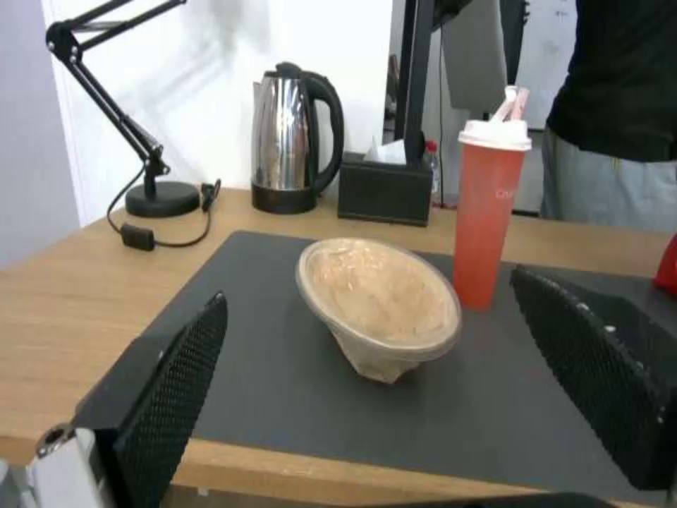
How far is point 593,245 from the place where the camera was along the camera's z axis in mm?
766

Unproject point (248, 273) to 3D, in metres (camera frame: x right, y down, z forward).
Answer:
(-0.137, 0.017, 0.521)

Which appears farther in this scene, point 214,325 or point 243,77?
point 243,77

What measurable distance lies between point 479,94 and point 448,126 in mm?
1156

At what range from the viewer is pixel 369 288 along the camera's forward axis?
43.6 centimetres

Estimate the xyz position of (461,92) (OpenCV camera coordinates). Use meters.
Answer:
(0.689, -0.705, 1.967)

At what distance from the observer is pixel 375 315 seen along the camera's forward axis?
1.351ft

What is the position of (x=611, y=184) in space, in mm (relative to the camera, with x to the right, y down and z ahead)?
(718, -147, 916)

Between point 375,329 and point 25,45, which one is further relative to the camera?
point 25,45

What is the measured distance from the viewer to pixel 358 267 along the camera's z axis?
447 millimetres

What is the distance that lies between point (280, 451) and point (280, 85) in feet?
1.880

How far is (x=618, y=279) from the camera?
0.615 m

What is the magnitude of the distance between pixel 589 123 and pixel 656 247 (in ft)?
0.954

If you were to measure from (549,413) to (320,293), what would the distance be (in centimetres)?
24.6

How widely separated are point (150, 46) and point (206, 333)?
92.9cm

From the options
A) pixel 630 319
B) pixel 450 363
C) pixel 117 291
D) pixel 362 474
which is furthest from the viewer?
pixel 117 291

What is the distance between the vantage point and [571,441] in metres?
0.310

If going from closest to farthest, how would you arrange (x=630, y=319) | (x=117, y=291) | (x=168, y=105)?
(x=630, y=319) < (x=117, y=291) < (x=168, y=105)

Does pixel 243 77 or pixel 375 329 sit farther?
pixel 243 77

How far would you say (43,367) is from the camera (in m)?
0.334

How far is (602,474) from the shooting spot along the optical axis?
11.27 inches

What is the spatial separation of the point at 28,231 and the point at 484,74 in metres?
1.847

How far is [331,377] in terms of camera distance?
1.172 ft
